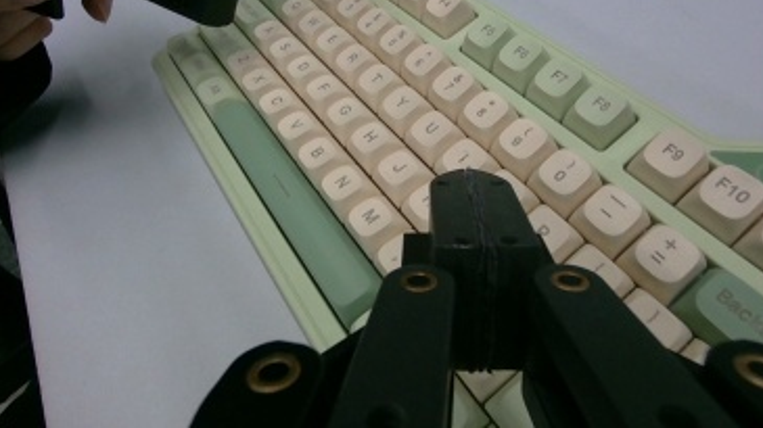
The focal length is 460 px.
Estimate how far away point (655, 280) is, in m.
0.12
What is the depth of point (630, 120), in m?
0.15
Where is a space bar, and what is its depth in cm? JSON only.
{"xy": [329, 253], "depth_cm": 15.2}
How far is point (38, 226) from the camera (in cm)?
21.8
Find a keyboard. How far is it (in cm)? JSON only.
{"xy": [373, 84], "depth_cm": 18.9}
